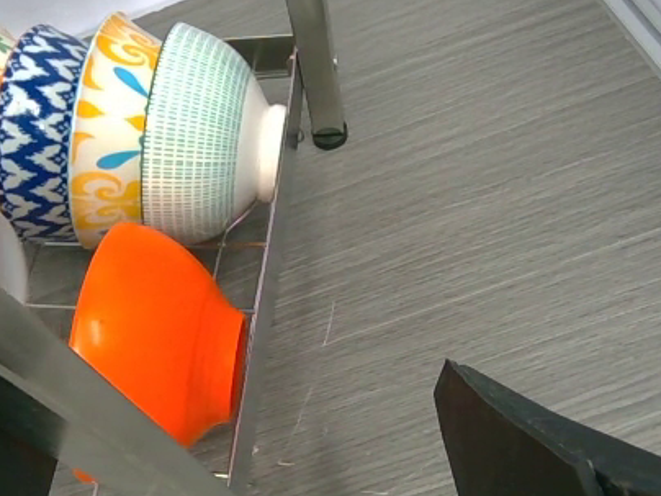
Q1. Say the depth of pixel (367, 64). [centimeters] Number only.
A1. 45.7

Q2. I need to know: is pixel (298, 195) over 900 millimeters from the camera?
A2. no

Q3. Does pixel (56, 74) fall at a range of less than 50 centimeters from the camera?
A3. yes

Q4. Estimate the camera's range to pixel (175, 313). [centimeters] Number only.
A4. 24.0

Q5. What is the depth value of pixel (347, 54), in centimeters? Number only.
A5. 46.5

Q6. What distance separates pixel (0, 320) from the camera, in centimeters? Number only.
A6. 7.8

